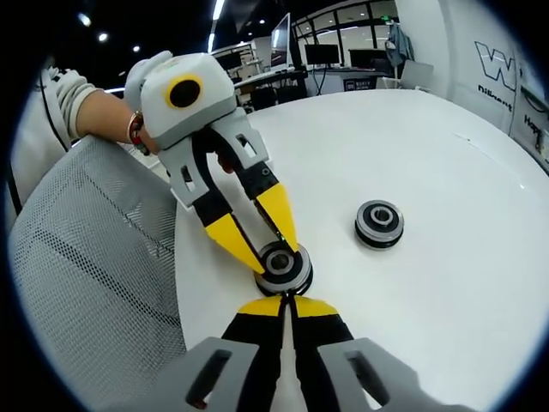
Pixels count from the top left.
(1) Give me the range from the camera to the wheel near <283, 269>.
Solution: 12.0 centimetres
(2) What is the distance between the camera and the spot at <295, 287>?
Solution: 11.2 centimetres
(3) I want to know how far the wheel near <283, 269> is from the spot at <179, 258>.
Solution: 11.9 centimetres
(4) Find the distance between the spot at <179, 258> and the camera.
Solution: 16.5 centimetres
